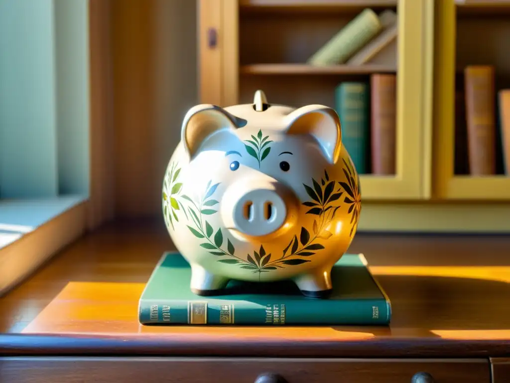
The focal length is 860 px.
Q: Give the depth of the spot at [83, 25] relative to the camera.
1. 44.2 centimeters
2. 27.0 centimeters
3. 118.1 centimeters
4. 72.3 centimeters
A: 3
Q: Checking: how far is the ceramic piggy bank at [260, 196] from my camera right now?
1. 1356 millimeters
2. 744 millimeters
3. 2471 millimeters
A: 2
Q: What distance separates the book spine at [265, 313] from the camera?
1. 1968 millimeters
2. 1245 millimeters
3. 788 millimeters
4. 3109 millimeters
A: 3
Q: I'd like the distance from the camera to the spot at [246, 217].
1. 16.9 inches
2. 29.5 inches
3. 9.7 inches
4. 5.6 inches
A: 2
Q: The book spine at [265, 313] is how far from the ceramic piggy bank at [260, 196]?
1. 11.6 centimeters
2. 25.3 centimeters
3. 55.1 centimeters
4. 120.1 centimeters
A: 1
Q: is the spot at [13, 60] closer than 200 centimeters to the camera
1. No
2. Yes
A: 2
